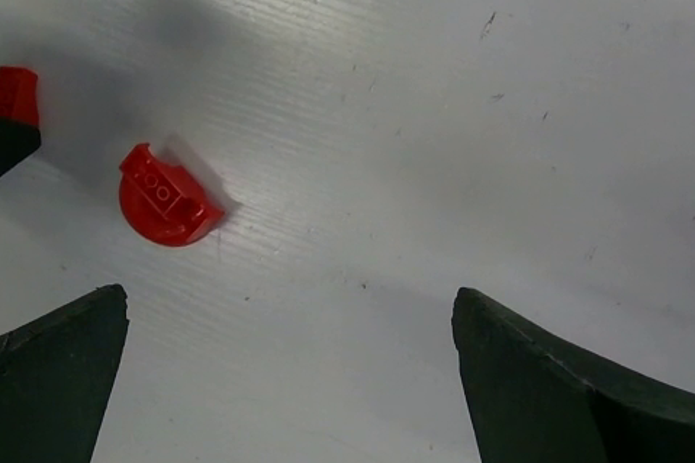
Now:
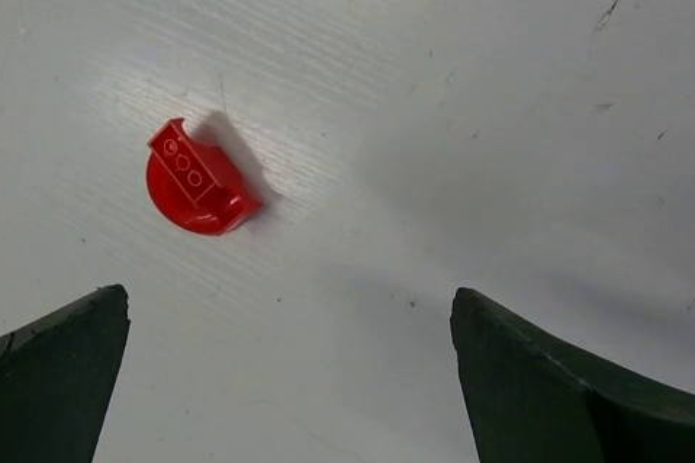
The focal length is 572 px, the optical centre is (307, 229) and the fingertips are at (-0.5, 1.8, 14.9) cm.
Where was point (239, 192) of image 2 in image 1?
[203, 202]
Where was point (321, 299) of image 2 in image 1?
[284, 293]
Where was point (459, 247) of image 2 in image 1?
[398, 229]
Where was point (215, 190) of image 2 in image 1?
[182, 202]
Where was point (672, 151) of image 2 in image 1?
[555, 128]
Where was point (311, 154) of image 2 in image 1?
[263, 164]
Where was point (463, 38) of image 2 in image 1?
[379, 53]
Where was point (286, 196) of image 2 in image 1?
[245, 204]
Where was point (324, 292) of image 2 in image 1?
[286, 286]
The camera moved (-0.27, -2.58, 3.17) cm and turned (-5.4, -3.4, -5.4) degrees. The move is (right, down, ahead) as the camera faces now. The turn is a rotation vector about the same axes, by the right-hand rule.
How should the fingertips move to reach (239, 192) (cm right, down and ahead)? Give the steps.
In image 1: (203, 202)
Lens distortion: small
Corrected for the turn = (203, 202) rotated by (5.4, 3.4, 5.4) degrees = (242, 140)
Disparity in y = 140 − 192 = -52 px
Pixels from centre = 140 − 229 = -89 px
Depth = (focal length × move down − pixels from centre × move ahead) / disparity = (572 × (-2.58) − (-89) × 3.17) / (-52) = (-1475.76 − (-282.13)) / (-52) = -1193.63 / (-52) = 23.0 cm
Right of the camera = (x − centre x) × depth / focal length = (239 − 307) × 23.0 / 572 = -2.7 cm
Down from the camera = (y − centre y) × depth / focal length = (192 − 229) × 23.0 / 572 = -1.5 cm
From the fingertips = (right, down, depth) − fingertips = (-2.7, -1.5, 23.0) − (-0.5, 1.8, 14.9) = (-2.2, -3.3, 8.1) cm
Would closing now pinch that exact spot? no
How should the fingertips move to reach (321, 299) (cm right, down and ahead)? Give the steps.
In image 1: (284, 293)
Lens distortion: small
Corrected for the turn = (284, 293) rotated by (5.4, 3.4, 5.4) degrees = (315, 238)
Disparity in y = 238 − 299 = -61 px
Pixels from centre = 238 − 229 = 9 px
Depth = (focal length × move down − pixels from centre × move ahead) / disparity = (572 × (-2.58) − 9 × 3.17) / (-61) = (-1475.76 − 28.53) / (-61) = -1504.29 / (-61) = 24.7 cm
Right of the camera = (x − centre x) × depth / focal length = (321 − 307) × 24.7 / 572 = 0.6 cm
Down from the camera = (y − centre y) × depth / focal length = (299 − 229) × 24.7 / 572 = 3.0 cm
From the fingertips = (right, down, depth) − fingertips = (0.6, 3.0, 24.7) − (-0.5, 1.8, 14.9) = (1.1, 1.2, 9.8) cm
Would closing now pinch that exact spot? no
